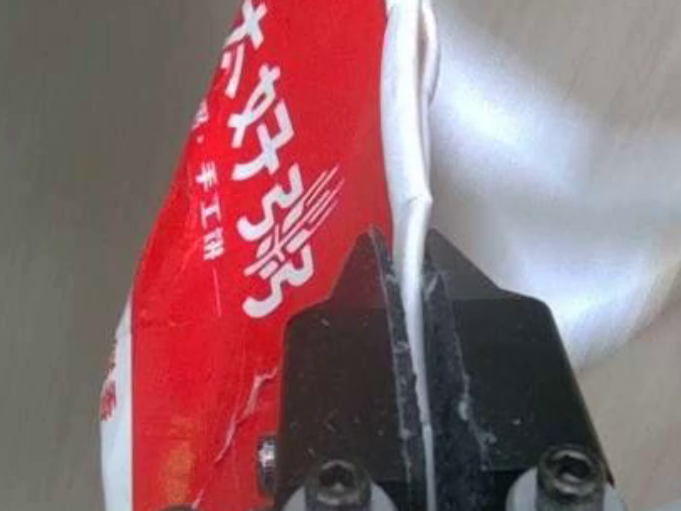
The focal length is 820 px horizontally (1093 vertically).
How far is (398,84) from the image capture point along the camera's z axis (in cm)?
14.5

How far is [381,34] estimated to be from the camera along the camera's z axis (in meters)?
0.158

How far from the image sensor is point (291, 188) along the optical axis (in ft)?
0.554

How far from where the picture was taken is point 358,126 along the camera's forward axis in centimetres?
15.9

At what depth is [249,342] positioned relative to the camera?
0.555ft

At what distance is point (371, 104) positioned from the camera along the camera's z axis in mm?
157

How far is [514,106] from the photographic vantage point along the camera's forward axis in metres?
0.345
